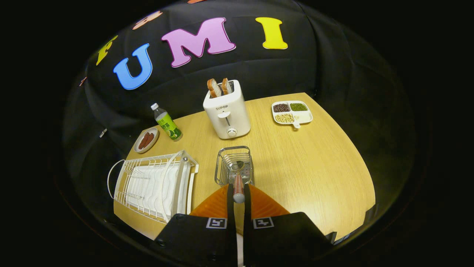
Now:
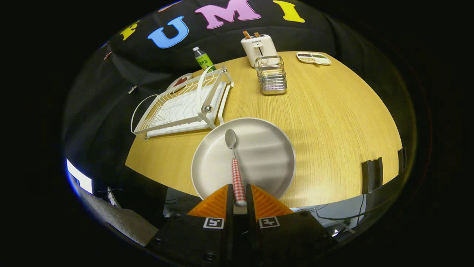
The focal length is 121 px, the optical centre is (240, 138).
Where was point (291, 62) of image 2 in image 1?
[264, 121]
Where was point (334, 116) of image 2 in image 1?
hidden
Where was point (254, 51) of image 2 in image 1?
[219, 121]
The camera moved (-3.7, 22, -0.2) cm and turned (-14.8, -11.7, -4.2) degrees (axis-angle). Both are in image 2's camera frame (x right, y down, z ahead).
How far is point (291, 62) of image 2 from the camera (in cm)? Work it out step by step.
Same point in image 1: (264, 121)
Lens distortion: too large to triangulate
Depth by eye: about 39.3 cm
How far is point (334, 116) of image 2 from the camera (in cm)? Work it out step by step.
Same point in image 1: hidden, so can't triangulate
Depth by eye: about 20.0 cm
